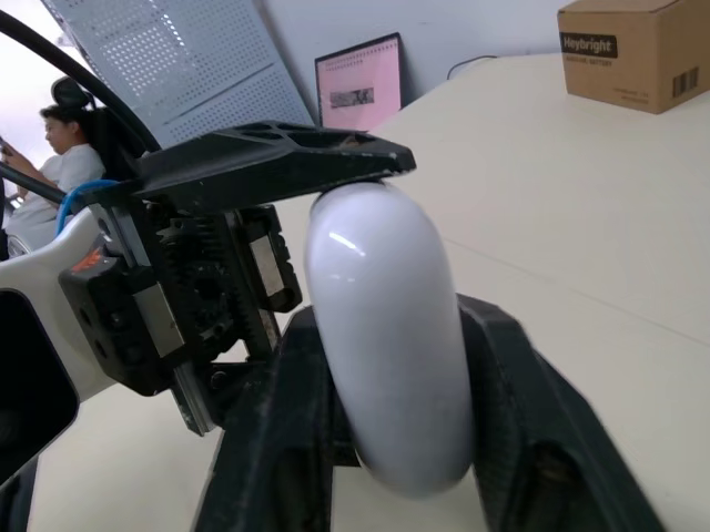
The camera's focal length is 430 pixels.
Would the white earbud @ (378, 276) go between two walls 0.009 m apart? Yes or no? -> no
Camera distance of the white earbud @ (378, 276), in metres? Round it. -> Roughly 0.06 m from the viewpoint.
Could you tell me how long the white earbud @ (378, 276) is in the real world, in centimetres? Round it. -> Probably 5 cm.
